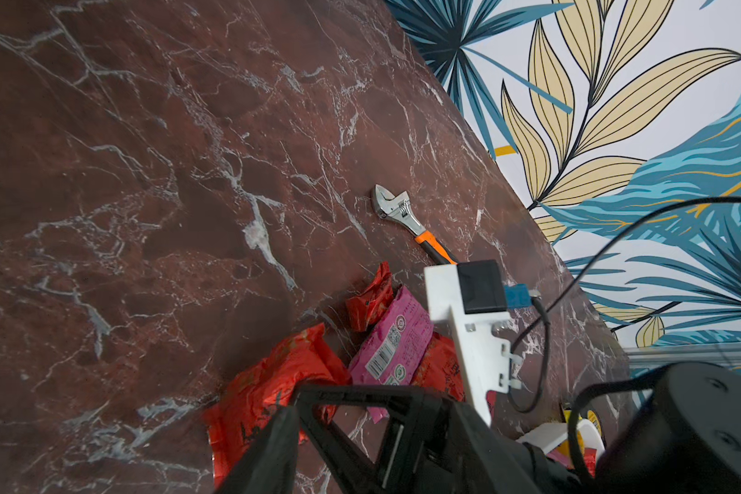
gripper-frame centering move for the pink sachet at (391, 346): Right: 0.018 meters, down: 0.127 meters.
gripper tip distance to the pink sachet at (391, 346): 0.204 meters.
